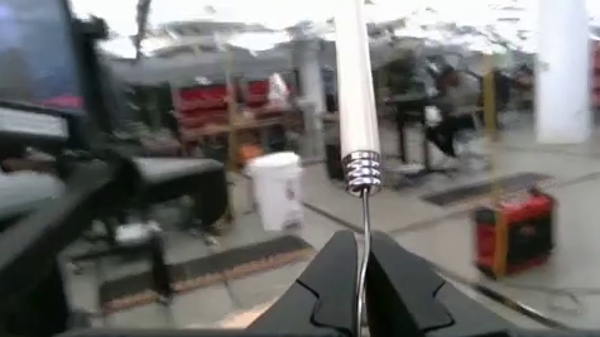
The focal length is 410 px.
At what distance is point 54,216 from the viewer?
0.42 m

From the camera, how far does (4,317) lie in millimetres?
324

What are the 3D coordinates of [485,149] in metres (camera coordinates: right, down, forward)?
(2.212, -0.224, 4.759)

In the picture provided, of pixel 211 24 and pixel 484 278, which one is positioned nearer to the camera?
pixel 484 278

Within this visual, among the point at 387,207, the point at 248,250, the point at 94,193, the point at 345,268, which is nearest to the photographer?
the point at 345,268

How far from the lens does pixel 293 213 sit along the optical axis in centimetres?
342.0

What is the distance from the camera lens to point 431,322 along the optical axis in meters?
0.06

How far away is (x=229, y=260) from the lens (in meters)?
2.87

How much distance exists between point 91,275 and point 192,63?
254.2cm

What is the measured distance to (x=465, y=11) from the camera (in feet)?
16.09

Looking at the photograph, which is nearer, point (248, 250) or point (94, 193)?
point (94, 193)

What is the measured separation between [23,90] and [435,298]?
92.1 centimetres

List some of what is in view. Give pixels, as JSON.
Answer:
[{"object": "thick shiny handle", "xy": [351, 76]}]

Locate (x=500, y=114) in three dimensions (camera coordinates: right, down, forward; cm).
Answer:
(260.6, -70.3, 517.9)

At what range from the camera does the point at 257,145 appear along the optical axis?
15.952 feet

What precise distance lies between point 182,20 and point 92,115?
162.96 inches

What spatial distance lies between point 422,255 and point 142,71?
11.469ft

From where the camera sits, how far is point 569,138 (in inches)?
195.98
